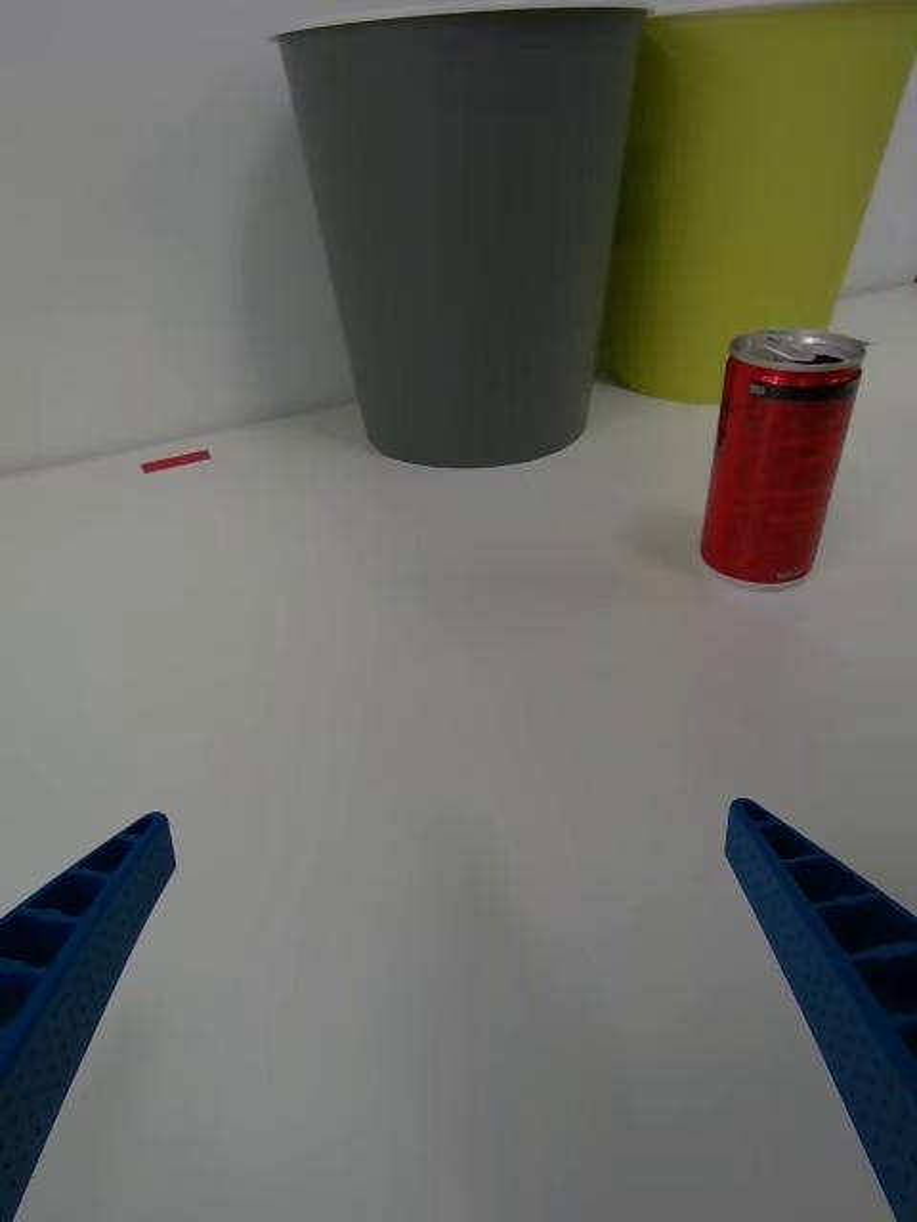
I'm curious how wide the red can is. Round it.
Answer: 5 centimeters
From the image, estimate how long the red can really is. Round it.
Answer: 11 centimeters
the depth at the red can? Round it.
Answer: 30 centimeters
